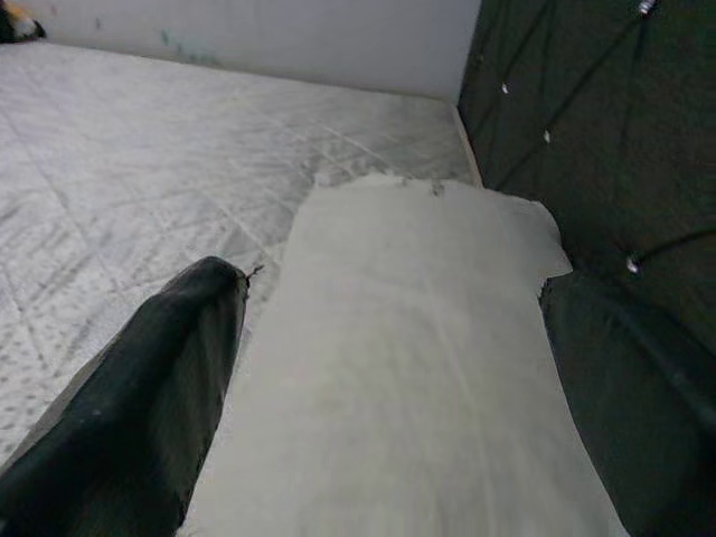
The estimated depth of the point at (465, 160) from the camera is 38 inches.
The segment joining the point at (463, 347) and the point at (493, 516) has a length of 4 inches.
The point at (463, 347) is farther from the camera than the point at (330, 516) by 3 inches.
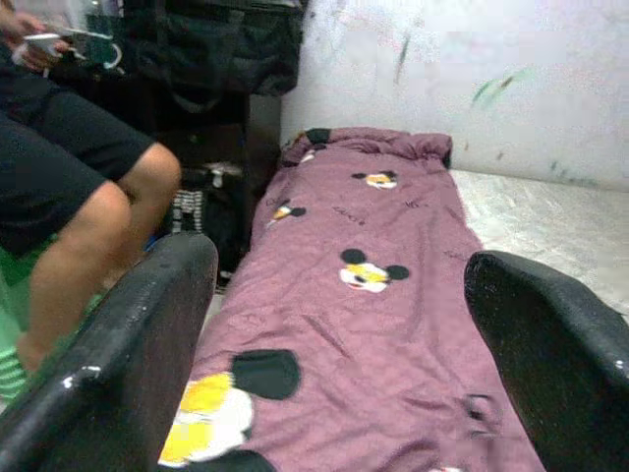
The estimated depth of the point at (586, 255) from the camera is 36 inches.
The segment joining the point at (242, 324) and the point at (190, 440) has a length of 8 inches.
The point at (242, 324) is farther from the camera than the point at (190, 440) by 7 inches.
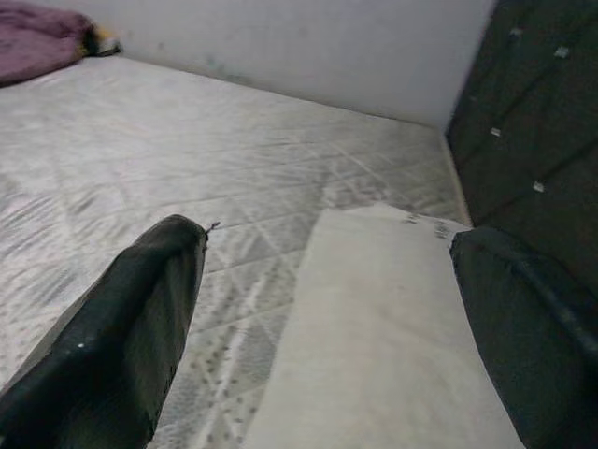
The estimated depth of the point at (166, 195) from the camera is 29 inches.
The segment joining the point at (350, 400) and the point at (166, 195) has a length of 23 inches.
The point at (518, 205) is farther from the camera than the point at (394, 350) by 12 inches.
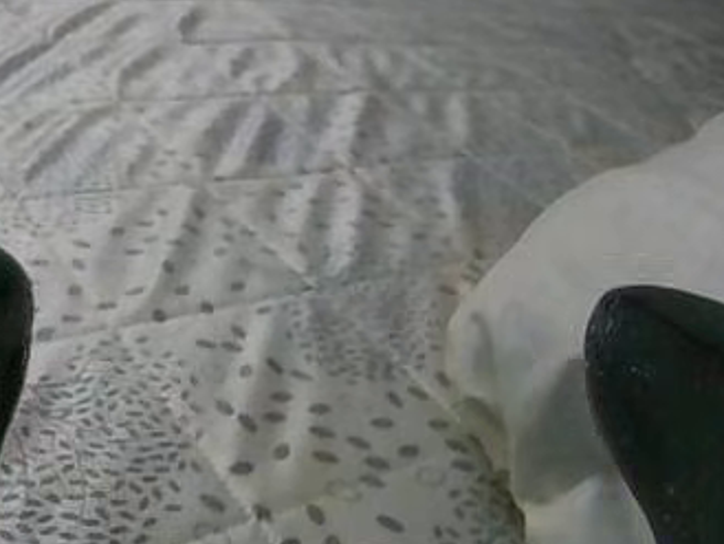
The estimated depth of the point at (100, 133) from the camera is 19 inches.
The segment joining the point at (342, 3) and the point at (221, 351) has a length of 22 inches.
